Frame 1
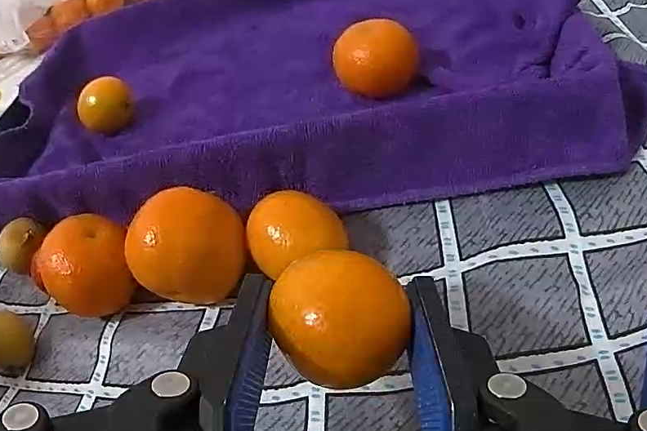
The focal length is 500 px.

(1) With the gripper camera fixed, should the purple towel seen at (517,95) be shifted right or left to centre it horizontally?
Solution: left
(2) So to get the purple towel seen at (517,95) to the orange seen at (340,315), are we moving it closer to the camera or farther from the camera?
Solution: closer
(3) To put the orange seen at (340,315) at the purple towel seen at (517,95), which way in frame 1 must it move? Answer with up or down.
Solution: up
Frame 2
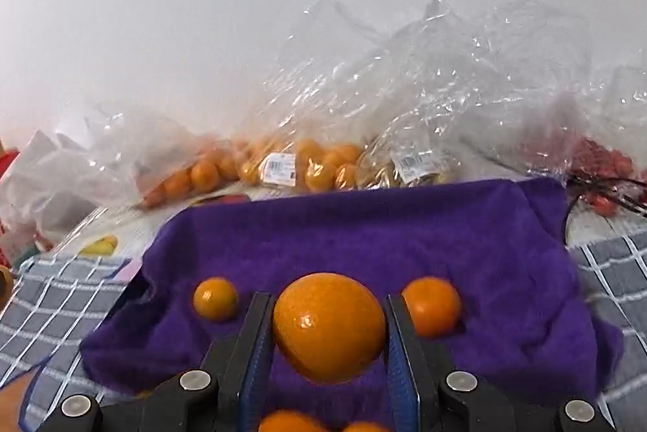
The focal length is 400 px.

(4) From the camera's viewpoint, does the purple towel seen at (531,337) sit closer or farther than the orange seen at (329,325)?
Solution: farther
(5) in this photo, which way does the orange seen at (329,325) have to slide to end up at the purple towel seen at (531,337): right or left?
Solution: right
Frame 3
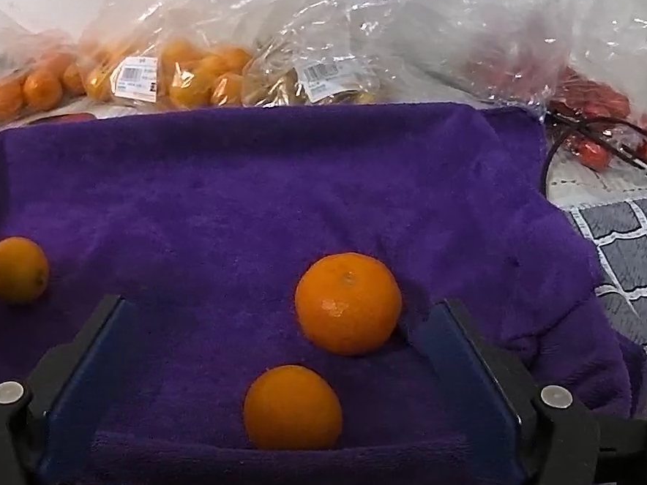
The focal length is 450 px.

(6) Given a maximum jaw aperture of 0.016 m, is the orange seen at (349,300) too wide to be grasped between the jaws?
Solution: yes
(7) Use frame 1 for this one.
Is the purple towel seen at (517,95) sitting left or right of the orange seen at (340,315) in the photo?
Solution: right
